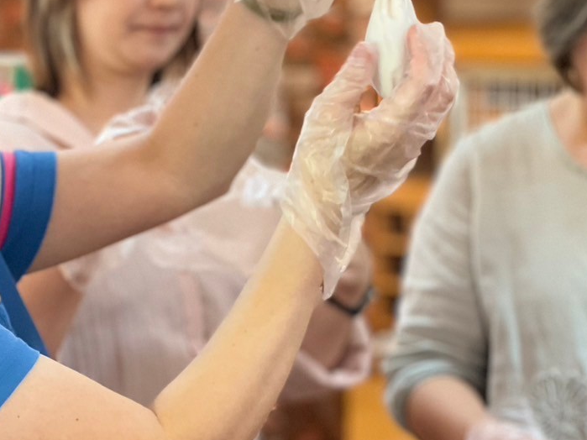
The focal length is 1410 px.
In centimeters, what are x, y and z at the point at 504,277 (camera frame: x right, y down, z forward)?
(29, 8, 195)

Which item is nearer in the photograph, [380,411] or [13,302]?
[13,302]

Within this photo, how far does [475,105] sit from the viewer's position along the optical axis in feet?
17.8

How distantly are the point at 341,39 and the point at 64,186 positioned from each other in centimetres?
360

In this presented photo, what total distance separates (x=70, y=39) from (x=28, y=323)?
0.76 metres

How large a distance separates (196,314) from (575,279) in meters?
0.51

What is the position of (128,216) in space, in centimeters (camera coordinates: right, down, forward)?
(-18, 0, 150)

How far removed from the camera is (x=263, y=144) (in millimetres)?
3828

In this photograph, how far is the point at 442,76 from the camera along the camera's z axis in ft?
4.17

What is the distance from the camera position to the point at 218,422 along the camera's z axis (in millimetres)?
1105

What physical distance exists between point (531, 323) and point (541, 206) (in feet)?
0.53

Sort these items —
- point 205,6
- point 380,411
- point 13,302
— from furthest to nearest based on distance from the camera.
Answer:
point 380,411
point 205,6
point 13,302

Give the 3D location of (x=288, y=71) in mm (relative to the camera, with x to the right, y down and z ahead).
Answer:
(-18, -504, 4812)

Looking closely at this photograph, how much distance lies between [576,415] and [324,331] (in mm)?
370

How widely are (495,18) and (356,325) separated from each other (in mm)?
3664

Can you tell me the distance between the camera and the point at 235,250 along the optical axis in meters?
1.94

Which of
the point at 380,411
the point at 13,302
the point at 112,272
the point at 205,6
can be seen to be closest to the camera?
the point at 13,302

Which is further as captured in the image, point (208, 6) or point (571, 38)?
point (208, 6)

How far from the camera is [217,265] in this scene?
6.33 feet

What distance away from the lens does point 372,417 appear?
15.5 feet

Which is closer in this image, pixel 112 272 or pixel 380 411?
pixel 112 272

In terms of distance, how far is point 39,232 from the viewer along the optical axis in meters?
1.45

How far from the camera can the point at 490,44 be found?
5.25 meters
